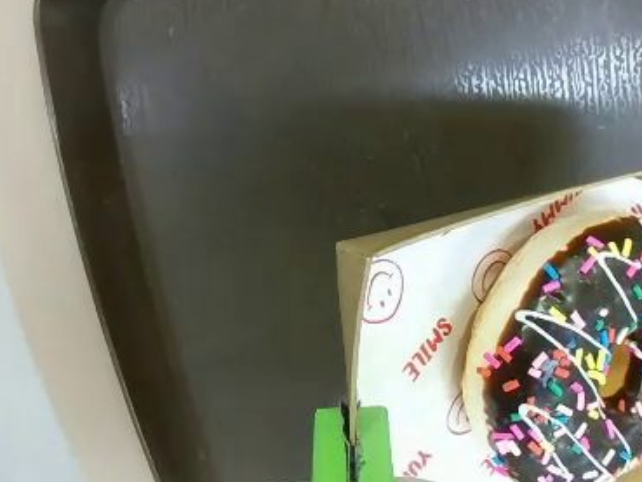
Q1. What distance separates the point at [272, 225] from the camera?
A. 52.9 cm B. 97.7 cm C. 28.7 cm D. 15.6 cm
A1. C

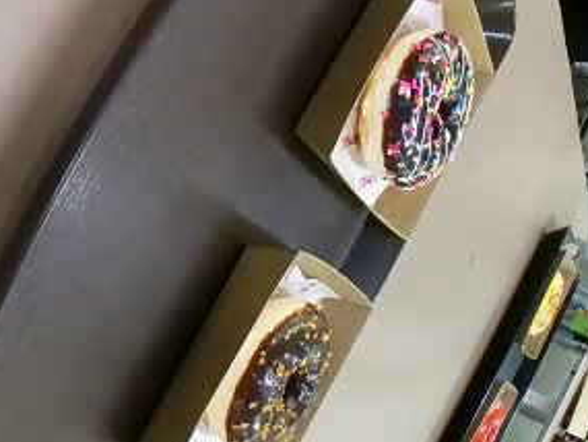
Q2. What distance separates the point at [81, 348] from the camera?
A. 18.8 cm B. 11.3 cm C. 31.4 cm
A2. C

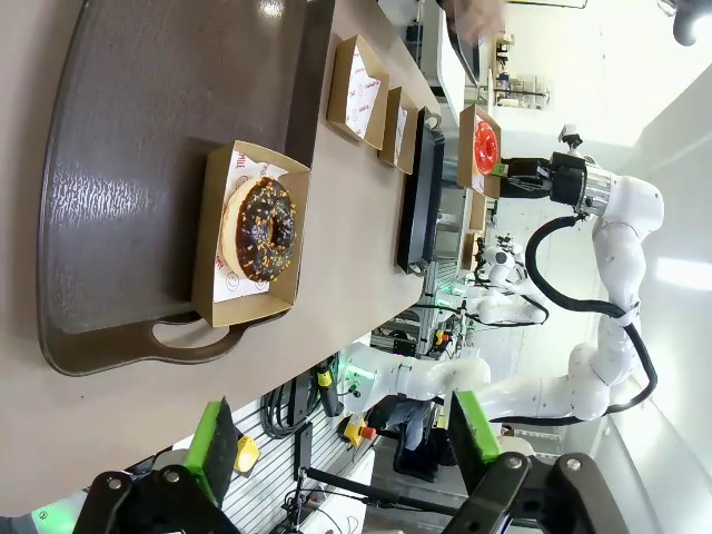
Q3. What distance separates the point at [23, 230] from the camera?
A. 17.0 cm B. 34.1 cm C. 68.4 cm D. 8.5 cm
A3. A

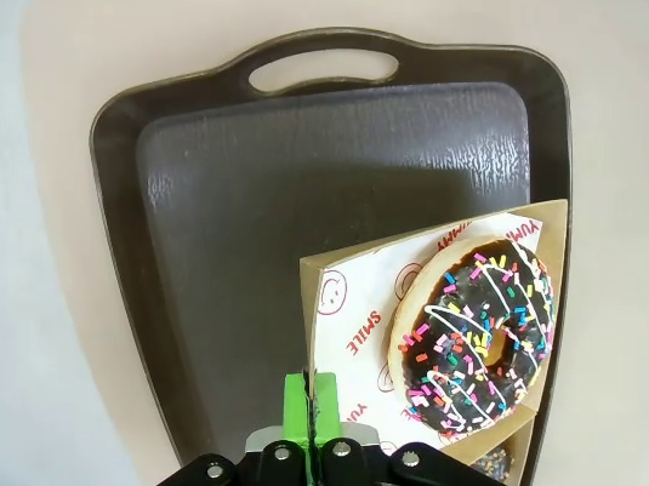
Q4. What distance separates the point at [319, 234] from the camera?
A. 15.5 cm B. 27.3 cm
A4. B

